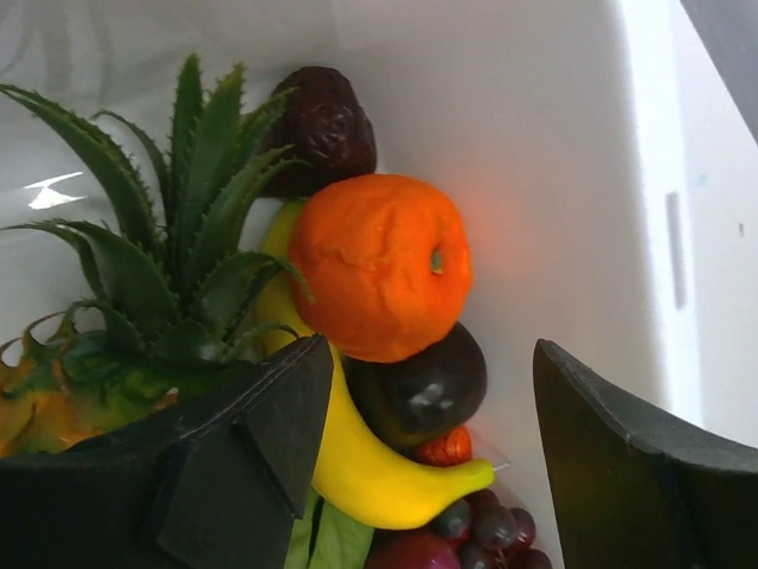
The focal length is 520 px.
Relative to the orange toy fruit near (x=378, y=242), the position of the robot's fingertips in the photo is lower.
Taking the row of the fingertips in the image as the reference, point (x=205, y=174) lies above it.
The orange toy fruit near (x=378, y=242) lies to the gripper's left.
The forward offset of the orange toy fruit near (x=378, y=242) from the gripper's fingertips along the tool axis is 3.8 centimeters.
